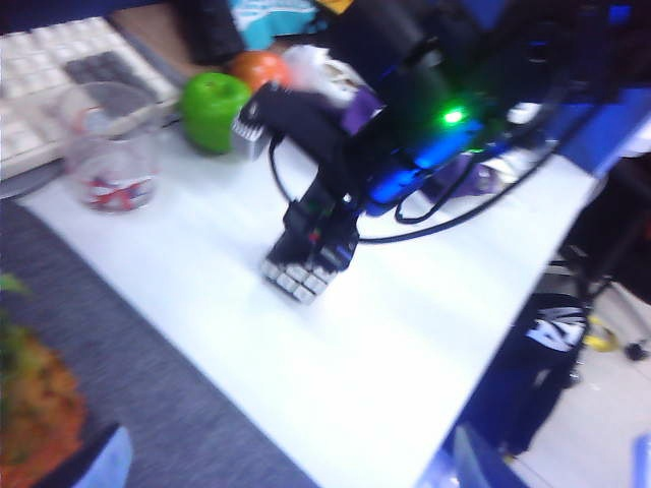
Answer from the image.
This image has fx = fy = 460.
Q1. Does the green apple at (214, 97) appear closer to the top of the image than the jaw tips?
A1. Yes

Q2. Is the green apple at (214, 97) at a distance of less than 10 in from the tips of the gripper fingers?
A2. No

